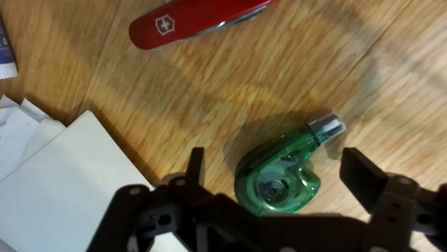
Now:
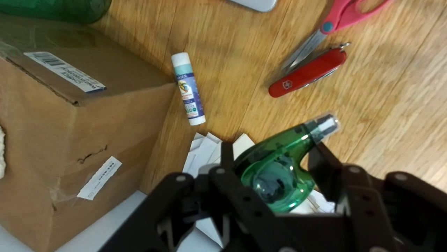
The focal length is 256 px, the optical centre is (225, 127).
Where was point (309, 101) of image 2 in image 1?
[209, 68]
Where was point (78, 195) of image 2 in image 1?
out of view
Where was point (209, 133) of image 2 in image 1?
[25, 101]
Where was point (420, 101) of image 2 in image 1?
[390, 98]
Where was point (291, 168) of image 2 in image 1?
moved
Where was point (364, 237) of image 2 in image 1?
on the gripper
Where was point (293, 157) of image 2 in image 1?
moved
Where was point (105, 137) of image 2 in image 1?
out of view
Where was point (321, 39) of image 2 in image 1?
out of view
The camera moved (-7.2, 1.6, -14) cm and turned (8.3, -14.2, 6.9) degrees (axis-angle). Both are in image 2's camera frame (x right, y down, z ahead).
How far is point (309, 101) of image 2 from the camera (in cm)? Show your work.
Match in image 1: (209, 68)
Lens distortion: small
Without the rotation = (209, 68) rotated by (-8.3, 14.2, -6.9) degrees = (268, 104)
Disparity in x = 268 - 309 = -41 px
Pixels from centre = 268 - 225 = 43 px
Depth = (focal length × move right - pixels from centre × move ahead) / disparity = (256 × (-7.2) - 43 × (-14)) / (-41) = (-1843.2 - (-602)) / (-41) = -1241.2 / (-41) = 30.3 cm
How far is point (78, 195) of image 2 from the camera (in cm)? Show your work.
Match in image 1: out of view, so can't triangulate
Depth ≈ 27.8 cm
